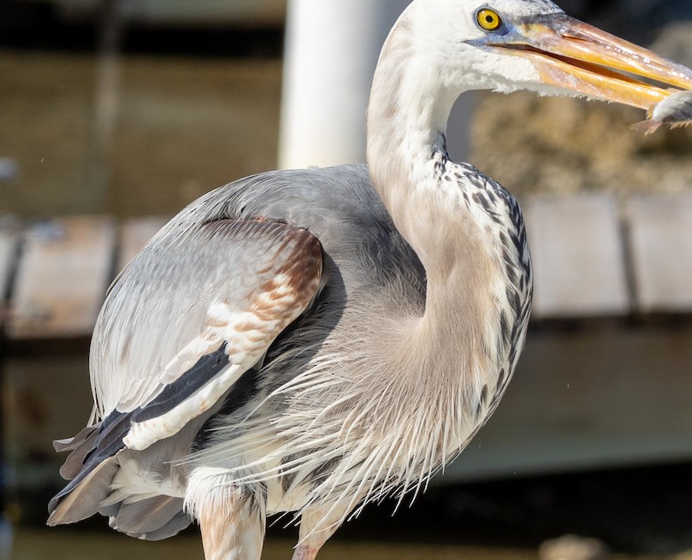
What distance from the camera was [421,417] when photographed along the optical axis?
421 centimetres

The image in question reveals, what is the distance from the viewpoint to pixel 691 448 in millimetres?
7789

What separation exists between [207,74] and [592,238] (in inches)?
310

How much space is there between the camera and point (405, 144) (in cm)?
394

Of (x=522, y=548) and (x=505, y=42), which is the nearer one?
(x=505, y=42)

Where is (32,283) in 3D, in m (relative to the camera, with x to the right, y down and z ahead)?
(-0.84, 0.01, 7.33)

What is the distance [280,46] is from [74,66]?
1.38 m

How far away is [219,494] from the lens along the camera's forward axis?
4492 millimetres

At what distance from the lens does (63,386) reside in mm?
7293

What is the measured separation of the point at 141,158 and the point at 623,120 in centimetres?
240

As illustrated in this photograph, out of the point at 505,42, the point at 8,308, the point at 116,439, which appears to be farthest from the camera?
the point at 8,308

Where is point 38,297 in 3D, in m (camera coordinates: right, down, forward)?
(-0.82, 0.05, 7.27)

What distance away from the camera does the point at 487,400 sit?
4.15 meters

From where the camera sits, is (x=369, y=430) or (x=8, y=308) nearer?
(x=369, y=430)

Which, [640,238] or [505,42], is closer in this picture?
[505,42]

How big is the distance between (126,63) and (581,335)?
27.1 feet

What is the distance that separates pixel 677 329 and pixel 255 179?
9.43 ft

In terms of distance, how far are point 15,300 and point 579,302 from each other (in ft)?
4.94

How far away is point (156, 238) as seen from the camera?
16.2 feet

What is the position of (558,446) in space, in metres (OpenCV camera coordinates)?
(0.60, 0.47, 7.77)

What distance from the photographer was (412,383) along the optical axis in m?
4.20

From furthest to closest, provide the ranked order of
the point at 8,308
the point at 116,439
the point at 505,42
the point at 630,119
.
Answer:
1. the point at 630,119
2. the point at 8,308
3. the point at 116,439
4. the point at 505,42

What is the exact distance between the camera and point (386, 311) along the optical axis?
4.27 metres
